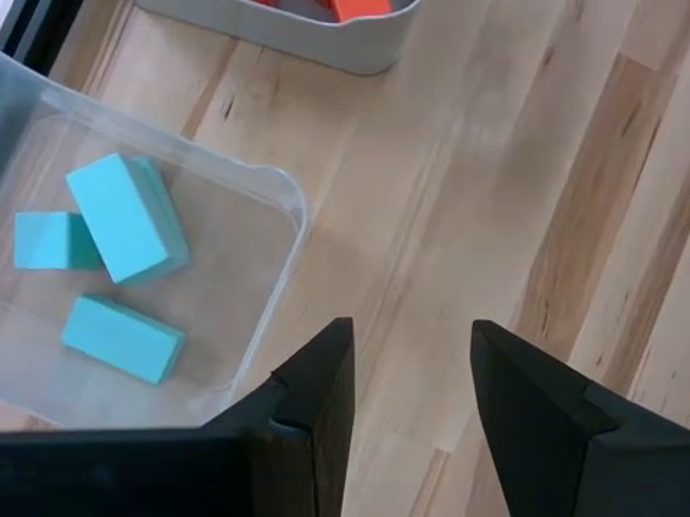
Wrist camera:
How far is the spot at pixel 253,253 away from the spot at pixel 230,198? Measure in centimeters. 3.6 centimeters
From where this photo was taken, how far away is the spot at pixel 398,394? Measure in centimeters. 27.7 centimeters
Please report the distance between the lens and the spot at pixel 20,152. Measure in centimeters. 29.0 centimeters
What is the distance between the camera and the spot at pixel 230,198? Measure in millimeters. 287 millimeters
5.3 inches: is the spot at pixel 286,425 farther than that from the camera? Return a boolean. false
